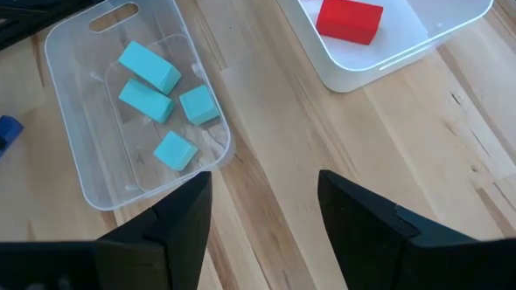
For the white bin seen at (431, 6) versus the teal cube seen at (149, 66) in the camera frame, the vertical direction is up.
Looking at the teal cube seen at (149, 66), you'd find the gripper off to the right in this shot.
The way the teal cube seen at (149, 66) must go, vertically in the frame, to land at the red bar block seen at (350, 18) is up.
Best lateral move for the gripper to line up with the red bar block seen at (350, 18): right.
Keeping the gripper fixed, to line up with it the white bin seen at (431, 6) would have to be pushed in this view to the left.
